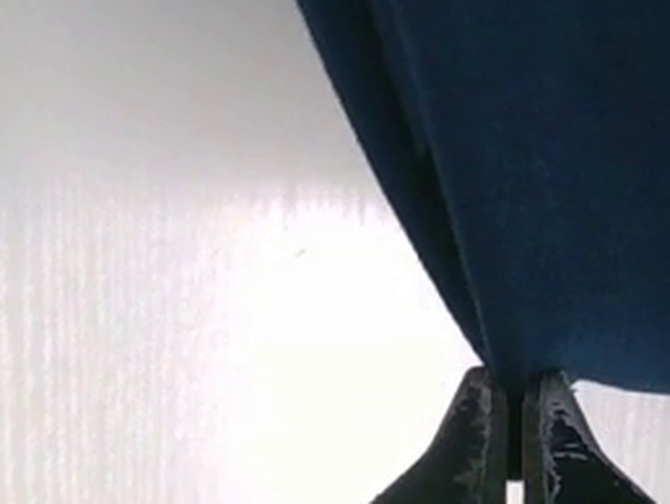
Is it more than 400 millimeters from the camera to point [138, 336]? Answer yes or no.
no
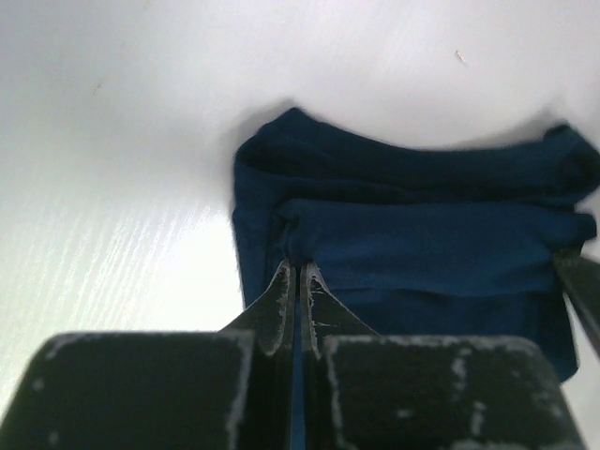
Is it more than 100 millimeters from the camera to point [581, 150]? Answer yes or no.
yes
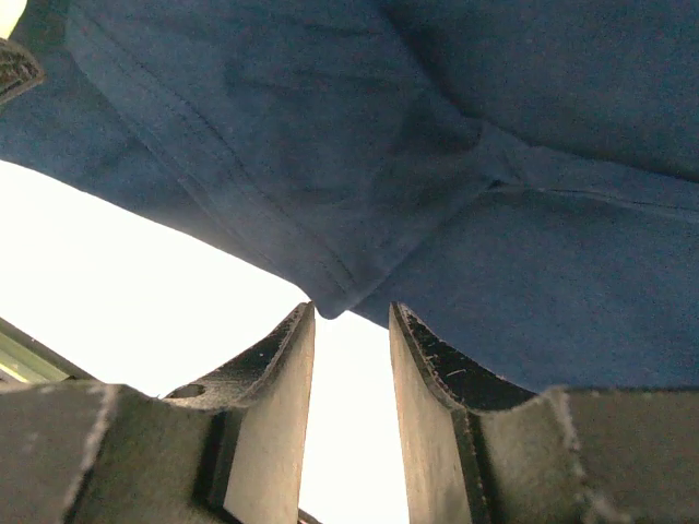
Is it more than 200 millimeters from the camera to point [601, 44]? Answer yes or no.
no
